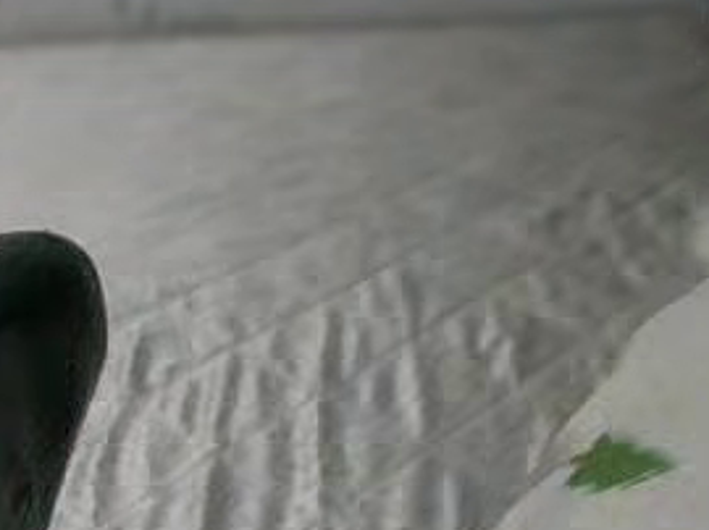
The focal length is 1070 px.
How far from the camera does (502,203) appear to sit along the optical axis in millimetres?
984

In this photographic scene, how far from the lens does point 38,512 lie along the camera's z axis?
91 mm

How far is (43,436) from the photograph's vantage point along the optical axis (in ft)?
0.30

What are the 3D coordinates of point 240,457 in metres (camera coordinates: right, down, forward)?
(-0.073, 0.123, 0.695)

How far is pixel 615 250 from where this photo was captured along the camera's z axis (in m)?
0.90

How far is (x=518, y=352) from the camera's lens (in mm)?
781

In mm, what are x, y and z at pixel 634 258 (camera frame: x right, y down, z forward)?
(231, -6, 887)

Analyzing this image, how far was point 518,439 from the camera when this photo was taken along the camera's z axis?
69.9cm

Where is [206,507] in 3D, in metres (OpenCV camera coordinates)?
(-0.089, 0.146, 0.658)

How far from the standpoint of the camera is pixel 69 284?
0.322 feet

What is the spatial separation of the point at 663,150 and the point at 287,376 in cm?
49.7

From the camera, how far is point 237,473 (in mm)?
683

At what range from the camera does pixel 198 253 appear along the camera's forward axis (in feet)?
3.06
